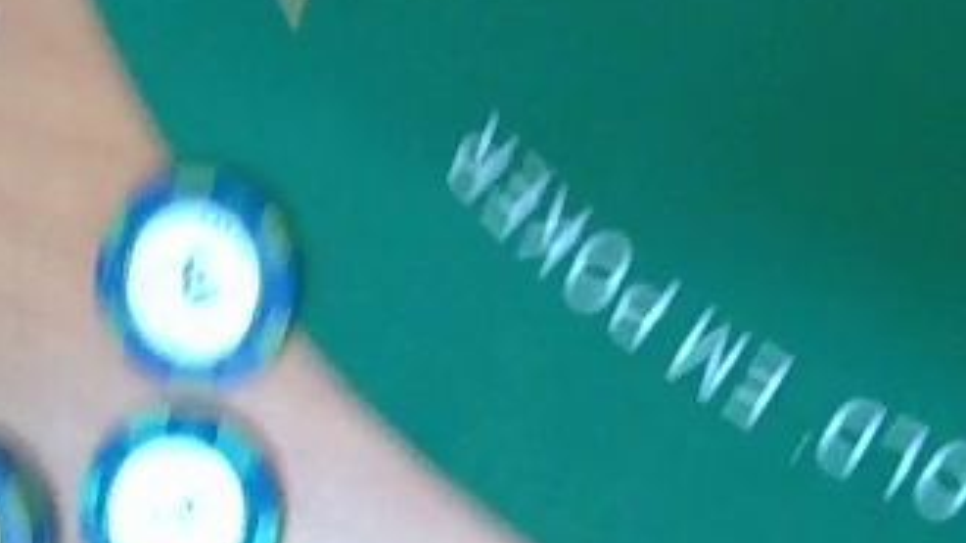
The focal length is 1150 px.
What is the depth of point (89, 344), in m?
0.22
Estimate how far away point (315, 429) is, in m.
0.22
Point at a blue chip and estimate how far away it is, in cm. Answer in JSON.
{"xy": [198, 262], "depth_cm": 21.1}
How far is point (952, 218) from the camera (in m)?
0.20
